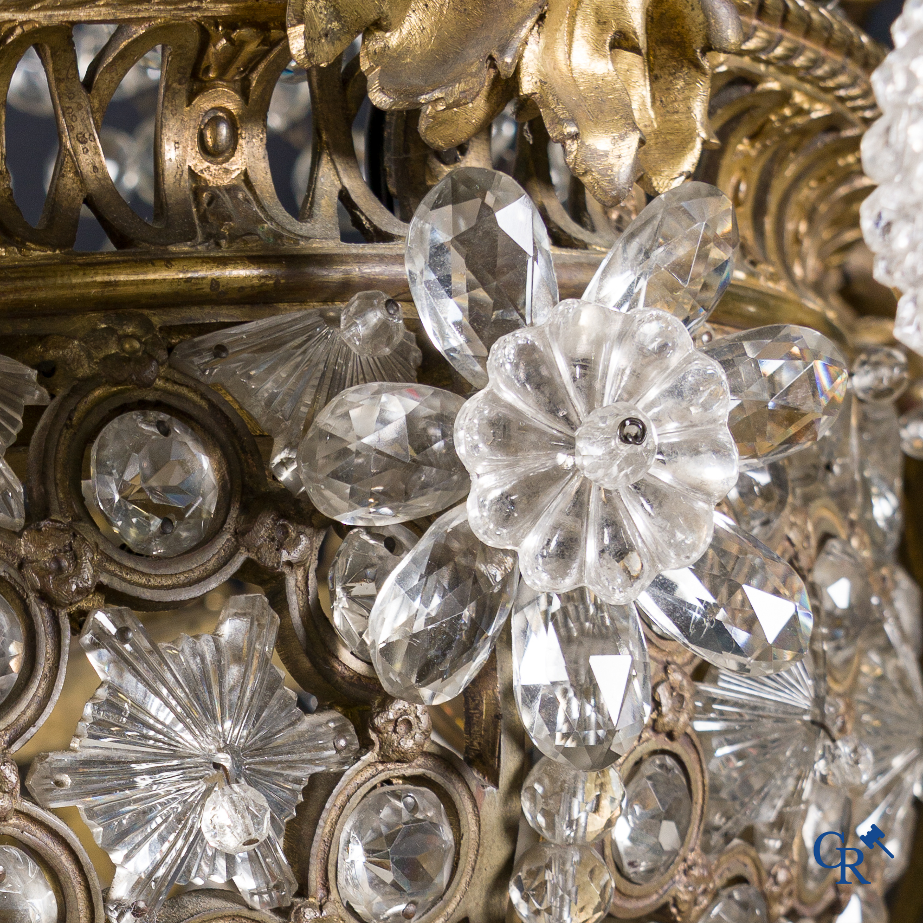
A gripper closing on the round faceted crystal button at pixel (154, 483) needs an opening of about 28 millimeters.
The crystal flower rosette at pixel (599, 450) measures 49 millimeters across.
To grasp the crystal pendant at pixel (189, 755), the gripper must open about 59 millimeters.
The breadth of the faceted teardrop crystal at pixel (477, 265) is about 27 millimeters.
